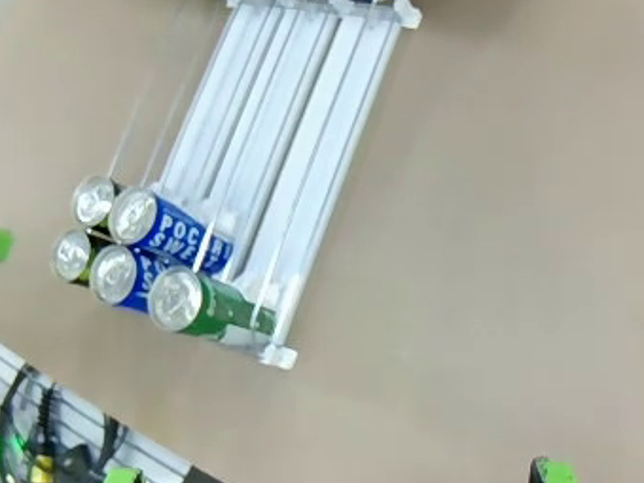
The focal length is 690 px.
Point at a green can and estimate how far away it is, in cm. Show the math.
Location: (190, 304)
Edge pixels: (207, 336), (218, 282)
Size in pixels = sqrt((218 - 207)^2 + (336 - 282)^2) = 55 px
Physical size: about 4.5 cm
Depth = focal length * physical size / size in pixels = 690 * 4.5 / 55 = 56.5 cm
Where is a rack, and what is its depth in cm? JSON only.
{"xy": [258, 161], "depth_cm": 69.8}
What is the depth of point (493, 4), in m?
0.645
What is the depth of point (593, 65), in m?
0.595
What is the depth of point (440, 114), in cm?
64.1
